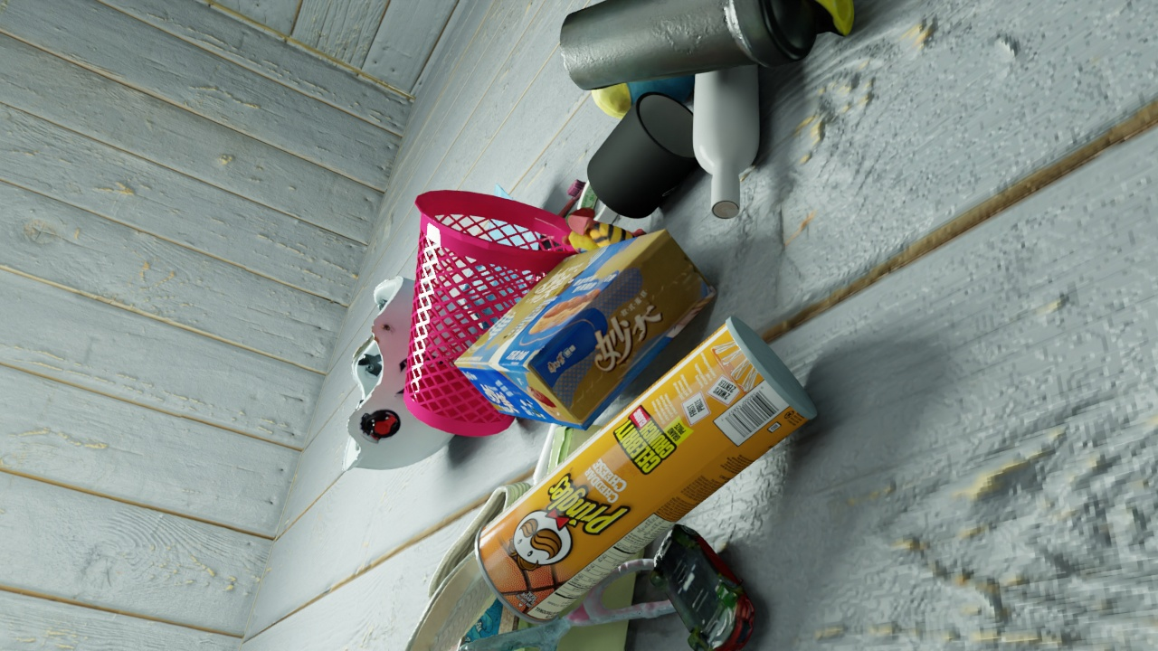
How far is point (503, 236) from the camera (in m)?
1.047
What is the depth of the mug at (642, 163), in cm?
77.2
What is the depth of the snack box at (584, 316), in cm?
69.8
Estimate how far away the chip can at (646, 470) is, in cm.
50.9
